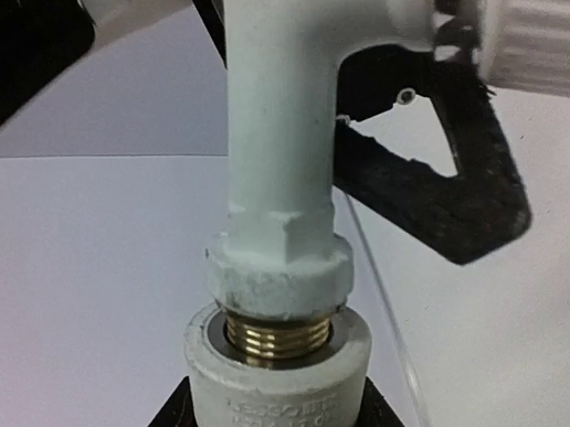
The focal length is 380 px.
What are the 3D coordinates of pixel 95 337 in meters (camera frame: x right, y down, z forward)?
(-0.332, 0.220, 0.582)

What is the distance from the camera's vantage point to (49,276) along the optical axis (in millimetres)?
623

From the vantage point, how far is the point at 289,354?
0.063 m

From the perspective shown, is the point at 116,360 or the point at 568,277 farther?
the point at 116,360

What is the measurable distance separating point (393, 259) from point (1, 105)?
2.264 ft

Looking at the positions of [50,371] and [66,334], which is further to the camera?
[66,334]

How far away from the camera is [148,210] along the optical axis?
2.545ft

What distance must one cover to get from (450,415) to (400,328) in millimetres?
196

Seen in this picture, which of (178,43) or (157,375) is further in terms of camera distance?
(178,43)

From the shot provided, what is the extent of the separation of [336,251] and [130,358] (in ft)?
2.076

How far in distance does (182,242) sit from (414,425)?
22.83 inches

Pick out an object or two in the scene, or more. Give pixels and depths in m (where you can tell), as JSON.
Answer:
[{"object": "white tap", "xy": [278, 107], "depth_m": 0.053}, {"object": "ribbed knob", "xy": [566, 19]}, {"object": "white elbow fitting", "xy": [273, 394], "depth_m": 0.059}]

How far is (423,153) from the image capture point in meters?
0.599

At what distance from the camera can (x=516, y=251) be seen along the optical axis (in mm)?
417

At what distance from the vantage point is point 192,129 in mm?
849

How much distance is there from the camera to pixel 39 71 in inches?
2.98

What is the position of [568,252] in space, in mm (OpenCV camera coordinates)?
(319, 46, 340)

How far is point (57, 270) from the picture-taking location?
2.079ft
